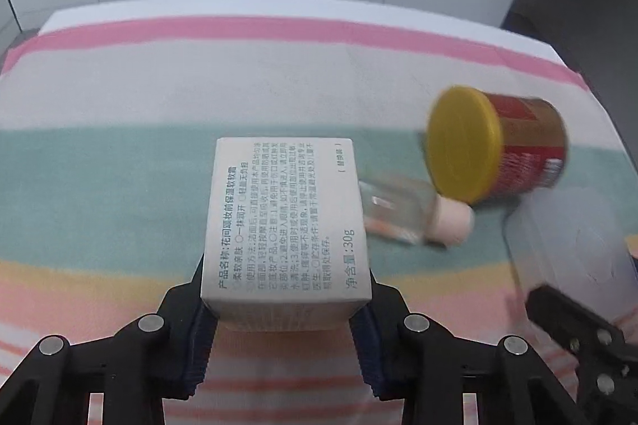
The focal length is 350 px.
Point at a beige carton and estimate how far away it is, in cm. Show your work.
Position in the image: (286, 224)
Opposite edges: (206, 233), (365, 233)
Apparent size = 365 - 206 = 159 px
Physical size ≈ 4.2 cm
Depth = focal length · physical size / apparent size = 350 · 4.2 / 159 = 9.2 cm
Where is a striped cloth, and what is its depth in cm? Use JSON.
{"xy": [171, 84], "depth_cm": 20.1}
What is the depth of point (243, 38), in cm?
23.2
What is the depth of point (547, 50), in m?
0.284
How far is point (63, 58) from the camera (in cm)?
21.5
